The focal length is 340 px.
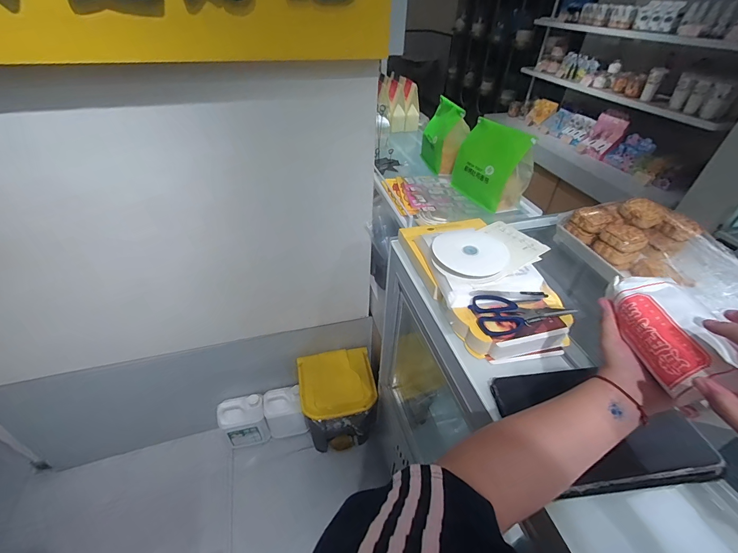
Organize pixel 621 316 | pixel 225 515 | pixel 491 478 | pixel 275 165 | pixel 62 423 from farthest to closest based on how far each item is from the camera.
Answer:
pixel 62 423
pixel 225 515
pixel 275 165
pixel 621 316
pixel 491 478

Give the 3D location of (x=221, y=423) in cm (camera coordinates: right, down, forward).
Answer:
(-61.2, 61.0, 138.9)

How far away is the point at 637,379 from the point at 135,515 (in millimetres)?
1633

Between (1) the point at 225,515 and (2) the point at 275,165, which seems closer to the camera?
(2) the point at 275,165

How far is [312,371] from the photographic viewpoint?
127.2 cm

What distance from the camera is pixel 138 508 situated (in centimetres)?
126.2

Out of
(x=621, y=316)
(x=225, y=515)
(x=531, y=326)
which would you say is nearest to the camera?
(x=621, y=316)

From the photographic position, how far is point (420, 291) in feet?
2.238

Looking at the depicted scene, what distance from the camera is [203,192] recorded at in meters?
1.176

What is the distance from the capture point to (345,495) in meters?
1.245

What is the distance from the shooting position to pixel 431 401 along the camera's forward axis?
3.428ft

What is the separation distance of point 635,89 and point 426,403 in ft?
4.387

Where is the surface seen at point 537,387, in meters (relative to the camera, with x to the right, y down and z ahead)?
(0.252, 0.167, 0.503)

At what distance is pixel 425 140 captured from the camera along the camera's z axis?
119.5 cm

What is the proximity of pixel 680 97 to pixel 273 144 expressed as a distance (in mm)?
1252

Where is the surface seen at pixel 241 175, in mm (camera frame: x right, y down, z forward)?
(-435, -345, 1143)

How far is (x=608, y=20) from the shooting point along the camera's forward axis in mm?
1286

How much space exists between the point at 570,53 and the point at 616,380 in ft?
6.027

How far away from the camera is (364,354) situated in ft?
4.484

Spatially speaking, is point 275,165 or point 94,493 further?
point 94,493

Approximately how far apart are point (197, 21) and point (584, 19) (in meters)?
1.592

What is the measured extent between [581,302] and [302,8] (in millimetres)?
820
